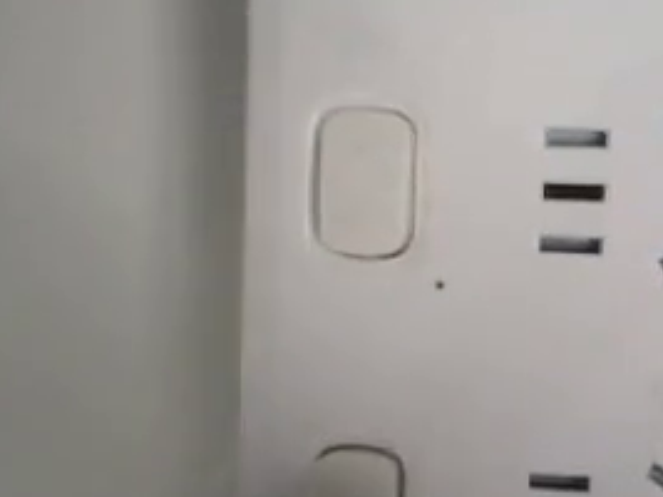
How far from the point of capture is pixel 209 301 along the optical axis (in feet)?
0.602

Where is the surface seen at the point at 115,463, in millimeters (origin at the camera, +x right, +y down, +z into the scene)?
(-33, 33, 188)

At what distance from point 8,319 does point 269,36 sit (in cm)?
6.5

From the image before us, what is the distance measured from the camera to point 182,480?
186 mm

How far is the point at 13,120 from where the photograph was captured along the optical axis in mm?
187

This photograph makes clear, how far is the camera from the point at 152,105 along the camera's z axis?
0.600 feet

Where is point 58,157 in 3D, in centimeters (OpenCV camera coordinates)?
(-4.0, -1.3, 18.6)

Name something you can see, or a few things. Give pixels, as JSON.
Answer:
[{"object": "switch", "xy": [356, 478]}]

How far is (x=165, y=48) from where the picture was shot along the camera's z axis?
0.597 feet

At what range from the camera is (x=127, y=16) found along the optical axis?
0.183 m

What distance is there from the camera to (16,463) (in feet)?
0.626

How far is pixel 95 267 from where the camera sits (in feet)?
0.611
